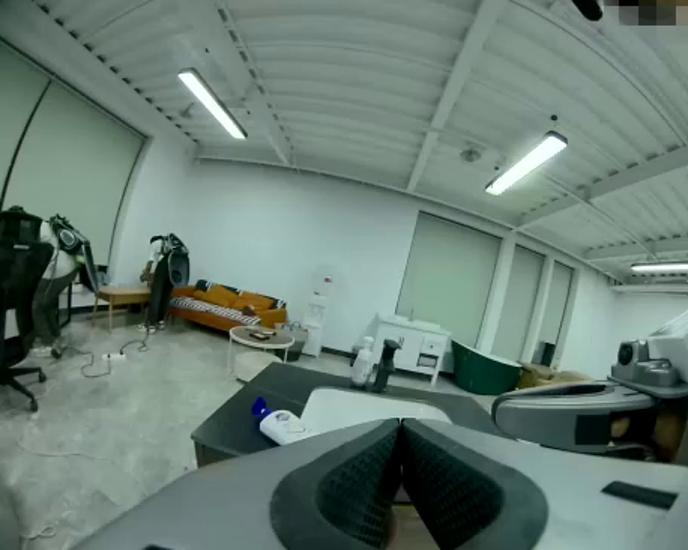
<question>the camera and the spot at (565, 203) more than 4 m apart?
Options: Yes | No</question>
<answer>No</answer>
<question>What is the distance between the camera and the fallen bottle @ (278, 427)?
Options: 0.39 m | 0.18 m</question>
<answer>0.39 m</answer>
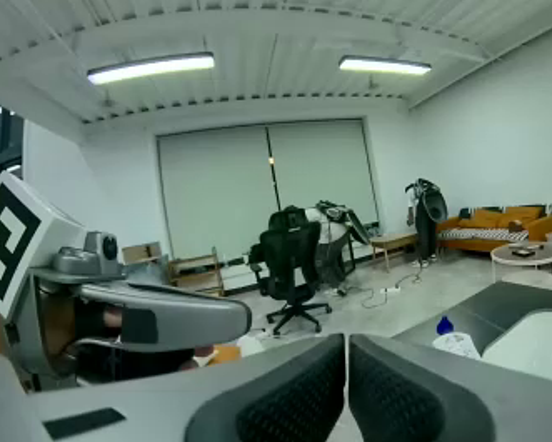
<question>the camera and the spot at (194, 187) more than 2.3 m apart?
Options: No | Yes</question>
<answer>Yes</answer>
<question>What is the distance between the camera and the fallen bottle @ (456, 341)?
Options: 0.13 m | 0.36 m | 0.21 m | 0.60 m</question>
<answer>0.36 m</answer>
